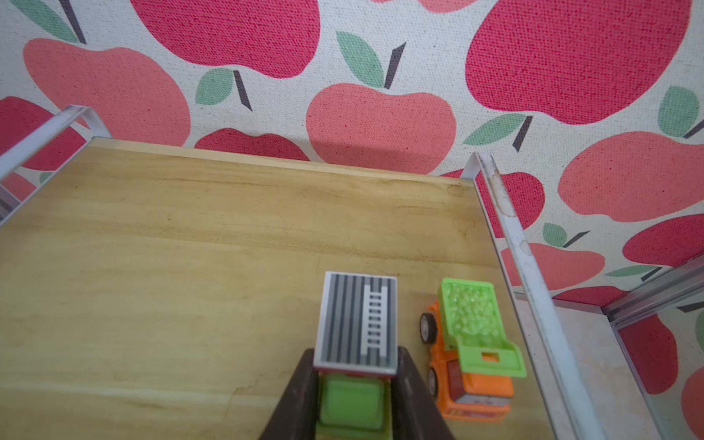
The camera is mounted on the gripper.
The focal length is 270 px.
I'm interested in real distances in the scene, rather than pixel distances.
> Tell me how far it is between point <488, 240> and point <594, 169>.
28.4 cm
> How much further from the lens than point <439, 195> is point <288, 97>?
11.9 cm
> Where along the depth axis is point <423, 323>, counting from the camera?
13.3 cm
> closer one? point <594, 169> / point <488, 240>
point <488, 240>
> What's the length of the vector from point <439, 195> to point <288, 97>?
21.9 cm
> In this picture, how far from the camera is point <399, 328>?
13.8 cm
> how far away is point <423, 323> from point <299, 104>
27.6 cm
